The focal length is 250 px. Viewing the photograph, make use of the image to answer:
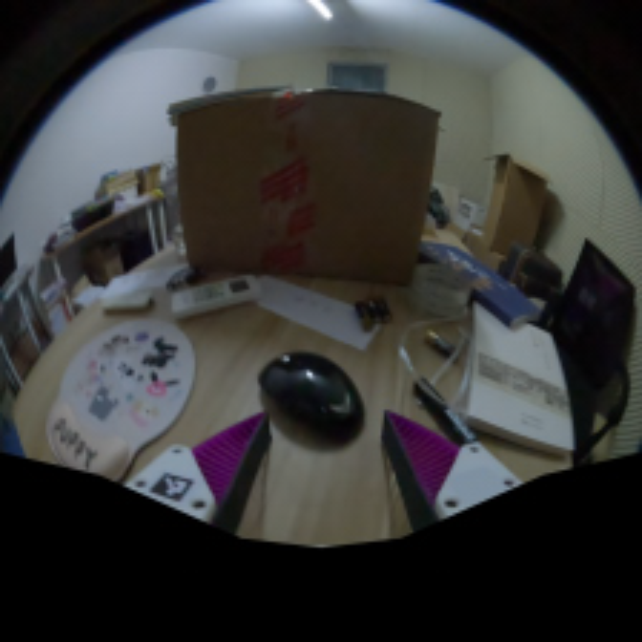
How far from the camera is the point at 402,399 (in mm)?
230

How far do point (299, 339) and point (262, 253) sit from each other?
18.7 cm

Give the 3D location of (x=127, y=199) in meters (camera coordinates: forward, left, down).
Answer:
(1.615, 1.865, -1.165)

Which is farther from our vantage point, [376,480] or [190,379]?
[190,379]

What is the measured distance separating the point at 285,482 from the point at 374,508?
70mm

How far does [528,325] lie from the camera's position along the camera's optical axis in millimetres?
319

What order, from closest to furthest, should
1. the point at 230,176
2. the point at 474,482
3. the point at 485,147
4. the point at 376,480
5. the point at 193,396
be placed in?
the point at 474,482, the point at 376,480, the point at 193,396, the point at 230,176, the point at 485,147

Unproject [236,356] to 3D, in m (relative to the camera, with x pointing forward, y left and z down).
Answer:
(0.266, 0.094, 0.040)

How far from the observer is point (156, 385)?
0.707 ft

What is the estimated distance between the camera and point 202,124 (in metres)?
0.267

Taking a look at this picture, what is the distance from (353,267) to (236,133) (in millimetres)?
293

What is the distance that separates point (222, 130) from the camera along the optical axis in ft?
0.906

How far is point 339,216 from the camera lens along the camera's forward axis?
1.157ft

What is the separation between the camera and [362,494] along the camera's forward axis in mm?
153

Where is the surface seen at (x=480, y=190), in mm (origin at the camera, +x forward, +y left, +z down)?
(2637, -2234, -1829)

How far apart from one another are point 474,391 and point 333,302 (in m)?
0.226

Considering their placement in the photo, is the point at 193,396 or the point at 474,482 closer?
the point at 474,482

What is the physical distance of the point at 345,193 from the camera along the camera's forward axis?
330 mm

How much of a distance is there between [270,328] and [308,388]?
0.130 meters

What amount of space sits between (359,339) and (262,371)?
127 mm

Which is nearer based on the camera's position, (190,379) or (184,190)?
(190,379)

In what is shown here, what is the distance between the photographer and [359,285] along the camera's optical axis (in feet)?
1.346

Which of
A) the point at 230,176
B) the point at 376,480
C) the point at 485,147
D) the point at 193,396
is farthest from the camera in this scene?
the point at 485,147
